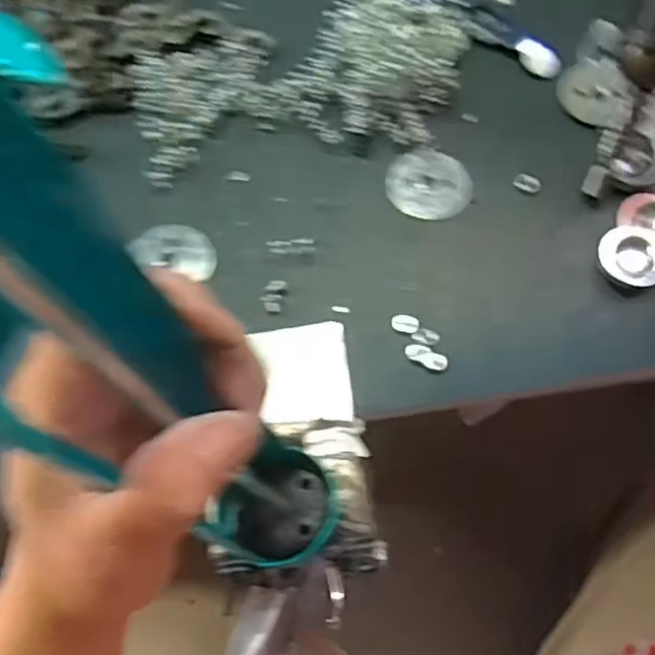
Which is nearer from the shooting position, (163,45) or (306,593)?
(306,593)

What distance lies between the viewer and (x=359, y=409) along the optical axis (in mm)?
367

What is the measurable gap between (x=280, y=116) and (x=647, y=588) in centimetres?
43.3

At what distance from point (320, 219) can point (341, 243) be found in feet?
0.068

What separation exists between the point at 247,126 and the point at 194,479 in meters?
0.323

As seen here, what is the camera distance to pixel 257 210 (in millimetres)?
428

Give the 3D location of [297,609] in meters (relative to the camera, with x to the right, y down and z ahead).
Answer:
(-0.016, 0.154, 0.351)

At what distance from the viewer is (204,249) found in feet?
1.379

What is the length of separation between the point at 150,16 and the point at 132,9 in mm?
12

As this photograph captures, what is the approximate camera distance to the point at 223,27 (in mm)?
468

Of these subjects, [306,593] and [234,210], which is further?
[234,210]

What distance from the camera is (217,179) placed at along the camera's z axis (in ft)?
1.446

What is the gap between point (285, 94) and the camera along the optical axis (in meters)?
0.444

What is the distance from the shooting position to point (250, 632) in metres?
0.304

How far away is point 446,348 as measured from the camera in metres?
0.376

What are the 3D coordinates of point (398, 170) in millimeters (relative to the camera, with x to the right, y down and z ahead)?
(47, -95, 426)

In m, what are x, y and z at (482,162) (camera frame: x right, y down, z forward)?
(0.100, -0.103, 0.422)

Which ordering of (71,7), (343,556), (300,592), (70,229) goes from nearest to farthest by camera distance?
(70,229) → (343,556) → (300,592) → (71,7)

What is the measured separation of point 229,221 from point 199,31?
0.124 meters

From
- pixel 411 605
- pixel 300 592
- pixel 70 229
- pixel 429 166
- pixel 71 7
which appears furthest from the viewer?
pixel 411 605

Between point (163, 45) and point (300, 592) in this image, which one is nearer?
point (300, 592)

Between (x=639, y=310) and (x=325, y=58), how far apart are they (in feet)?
0.806

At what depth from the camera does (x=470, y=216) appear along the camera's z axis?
0.408 meters
